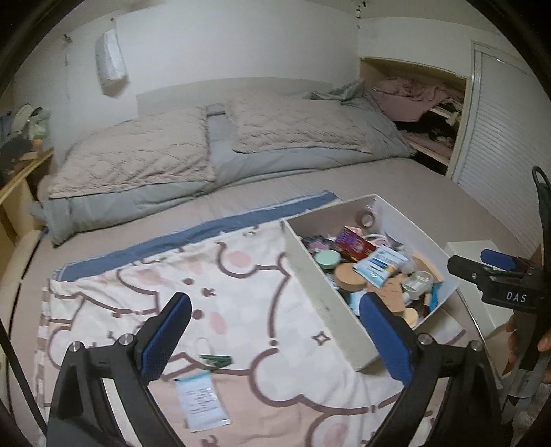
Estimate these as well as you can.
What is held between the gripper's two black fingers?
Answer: Nothing
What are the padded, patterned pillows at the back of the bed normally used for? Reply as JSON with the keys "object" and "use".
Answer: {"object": "pillow", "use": "supporting the head while resting or sleeping"}
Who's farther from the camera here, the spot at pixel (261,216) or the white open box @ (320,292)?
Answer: spot at pixel (261,216)
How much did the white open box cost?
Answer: Can't tell from the photo
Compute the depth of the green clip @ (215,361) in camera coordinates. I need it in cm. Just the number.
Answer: 30.2
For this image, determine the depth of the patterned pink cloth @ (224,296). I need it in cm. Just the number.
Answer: 40.4
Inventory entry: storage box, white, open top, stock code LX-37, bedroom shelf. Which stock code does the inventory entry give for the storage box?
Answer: LX-37
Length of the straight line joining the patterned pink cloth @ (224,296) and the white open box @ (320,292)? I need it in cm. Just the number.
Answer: 19.0
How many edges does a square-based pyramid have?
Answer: Eight
